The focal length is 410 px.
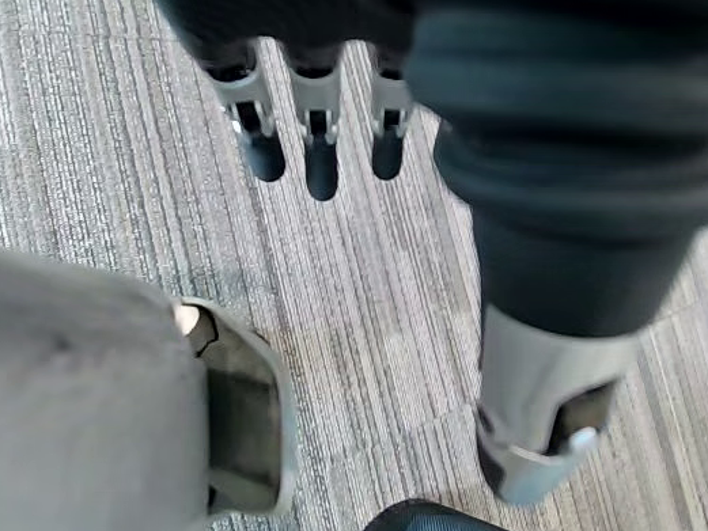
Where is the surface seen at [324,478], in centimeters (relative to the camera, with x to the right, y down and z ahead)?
(-3.0, 21.7, 42.1)

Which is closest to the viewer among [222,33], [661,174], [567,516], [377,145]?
[661,174]

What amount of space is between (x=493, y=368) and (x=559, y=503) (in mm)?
610

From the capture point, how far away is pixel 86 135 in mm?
380

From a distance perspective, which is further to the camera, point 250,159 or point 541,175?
point 250,159

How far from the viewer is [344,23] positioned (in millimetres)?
68

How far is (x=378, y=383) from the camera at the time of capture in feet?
1.518

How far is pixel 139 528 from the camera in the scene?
4.24 inches

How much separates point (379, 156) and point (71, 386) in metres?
0.115

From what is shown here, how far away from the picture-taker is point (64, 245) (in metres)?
0.360

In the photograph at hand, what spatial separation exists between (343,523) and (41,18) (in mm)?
560

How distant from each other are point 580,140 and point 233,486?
15.0 centimetres

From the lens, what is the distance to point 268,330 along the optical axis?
42.1cm

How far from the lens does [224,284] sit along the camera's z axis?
1.344ft

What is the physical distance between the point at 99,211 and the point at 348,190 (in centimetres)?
25.2

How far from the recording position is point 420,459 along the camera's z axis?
1.539 ft

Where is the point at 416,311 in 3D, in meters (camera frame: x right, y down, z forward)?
(0.077, 0.056, 0.501)

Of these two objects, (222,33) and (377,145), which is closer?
(222,33)

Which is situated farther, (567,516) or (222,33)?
(567,516)

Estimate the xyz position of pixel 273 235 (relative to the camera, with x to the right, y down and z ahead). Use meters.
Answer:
(-0.085, -0.032, 0.440)

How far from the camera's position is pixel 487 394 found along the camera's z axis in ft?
0.241

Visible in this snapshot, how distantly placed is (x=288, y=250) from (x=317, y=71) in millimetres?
339

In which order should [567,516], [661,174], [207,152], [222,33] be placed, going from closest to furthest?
[661,174] < [222,33] < [207,152] < [567,516]
